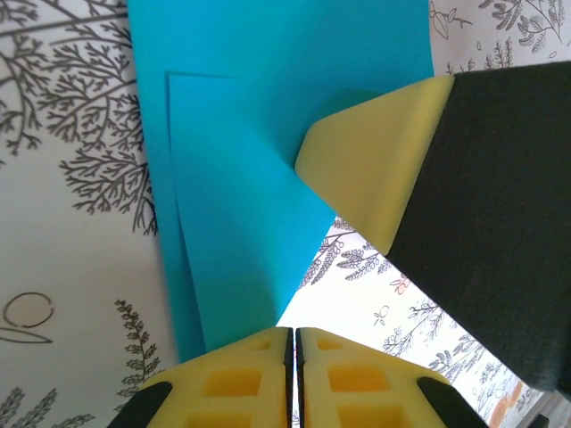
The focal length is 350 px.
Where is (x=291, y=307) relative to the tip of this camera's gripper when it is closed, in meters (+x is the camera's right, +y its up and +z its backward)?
(-0.001, 0.005, -0.015)

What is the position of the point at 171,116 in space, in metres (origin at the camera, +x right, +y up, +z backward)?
(-0.024, 0.021, -0.073)

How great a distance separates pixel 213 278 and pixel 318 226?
3.6 cm

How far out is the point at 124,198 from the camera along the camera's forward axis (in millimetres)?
71

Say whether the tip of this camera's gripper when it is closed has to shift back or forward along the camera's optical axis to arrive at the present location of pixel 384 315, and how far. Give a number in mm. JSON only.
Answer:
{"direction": "forward", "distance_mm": 51}

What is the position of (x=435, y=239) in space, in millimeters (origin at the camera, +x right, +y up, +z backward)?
(26, -4, -62)

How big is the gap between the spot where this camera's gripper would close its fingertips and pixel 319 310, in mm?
26

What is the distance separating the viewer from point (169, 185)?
0.08m

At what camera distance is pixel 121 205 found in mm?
71

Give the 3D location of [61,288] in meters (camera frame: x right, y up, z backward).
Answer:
(-0.045, -0.014, -0.067)

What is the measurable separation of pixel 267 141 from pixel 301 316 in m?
0.06

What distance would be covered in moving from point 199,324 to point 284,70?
0.222 feet

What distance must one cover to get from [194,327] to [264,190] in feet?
0.13

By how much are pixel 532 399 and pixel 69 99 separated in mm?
500

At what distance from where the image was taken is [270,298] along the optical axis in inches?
3.96

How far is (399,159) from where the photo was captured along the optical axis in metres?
0.07

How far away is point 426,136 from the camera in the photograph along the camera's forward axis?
6.4 cm

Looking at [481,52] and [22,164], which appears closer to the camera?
[22,164]

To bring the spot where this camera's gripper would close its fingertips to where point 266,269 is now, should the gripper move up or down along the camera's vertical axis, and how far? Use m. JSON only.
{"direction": "up", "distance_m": 0.019}

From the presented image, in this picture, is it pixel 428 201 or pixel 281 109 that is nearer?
pixel 428 201

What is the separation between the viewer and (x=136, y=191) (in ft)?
0.24

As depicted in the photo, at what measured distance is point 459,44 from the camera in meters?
0.13

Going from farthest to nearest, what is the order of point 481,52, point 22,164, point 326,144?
point 481,52 > point 326,144 > point 22,164

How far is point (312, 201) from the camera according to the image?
10.4 centimetres

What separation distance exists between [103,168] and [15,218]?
17mm

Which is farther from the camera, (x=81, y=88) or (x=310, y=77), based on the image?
(x=310, y=77)

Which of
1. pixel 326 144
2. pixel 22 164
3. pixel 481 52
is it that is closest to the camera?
pixel 22 164
